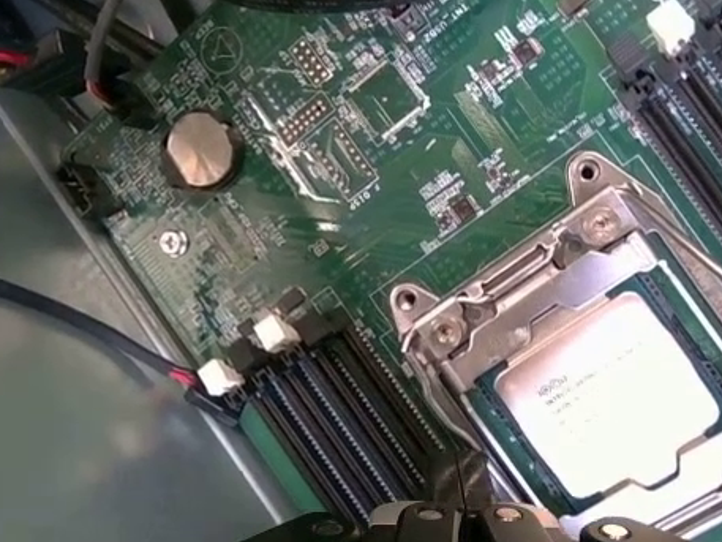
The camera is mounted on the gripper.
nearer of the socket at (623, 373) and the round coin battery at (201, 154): the socket
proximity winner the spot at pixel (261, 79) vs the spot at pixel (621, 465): the spot at pixel (621, 465)
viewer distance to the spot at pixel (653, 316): 141 millimetres
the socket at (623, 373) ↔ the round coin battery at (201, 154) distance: 123 millimetres
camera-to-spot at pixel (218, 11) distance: 175 millimetres
